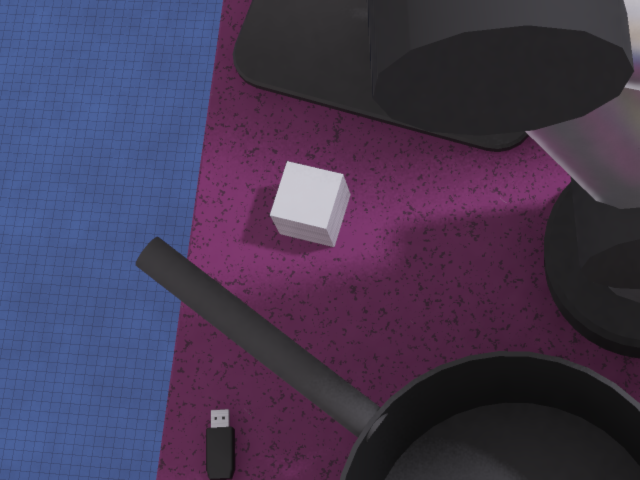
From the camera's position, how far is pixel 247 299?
1.040m

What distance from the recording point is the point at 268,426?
1010mm

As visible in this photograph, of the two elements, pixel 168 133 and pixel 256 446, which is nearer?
pixel 256 446

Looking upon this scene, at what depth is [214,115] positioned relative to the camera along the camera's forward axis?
1087mm

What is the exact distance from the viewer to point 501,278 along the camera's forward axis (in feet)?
3.343

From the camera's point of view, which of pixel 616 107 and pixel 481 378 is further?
pixel 481 378

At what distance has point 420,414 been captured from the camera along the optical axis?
94.7 centimetres

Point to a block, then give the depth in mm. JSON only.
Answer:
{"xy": [310, 204], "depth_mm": 1013}

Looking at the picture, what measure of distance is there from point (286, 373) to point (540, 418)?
0.613 ft

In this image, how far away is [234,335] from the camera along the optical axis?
899 mm

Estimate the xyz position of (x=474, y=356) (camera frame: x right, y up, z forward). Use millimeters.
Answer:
(89, -67, 887)

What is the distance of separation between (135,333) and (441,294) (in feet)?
2.605

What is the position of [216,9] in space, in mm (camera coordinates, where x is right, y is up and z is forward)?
(-126, 281, 1873)

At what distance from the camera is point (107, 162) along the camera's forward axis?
6.003 feet

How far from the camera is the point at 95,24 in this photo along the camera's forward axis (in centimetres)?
189.1

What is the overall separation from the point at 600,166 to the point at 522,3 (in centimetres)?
19.7

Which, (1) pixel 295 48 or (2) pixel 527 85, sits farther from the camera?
(1) pixel 295 48

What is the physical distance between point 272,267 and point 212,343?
6.6 cm
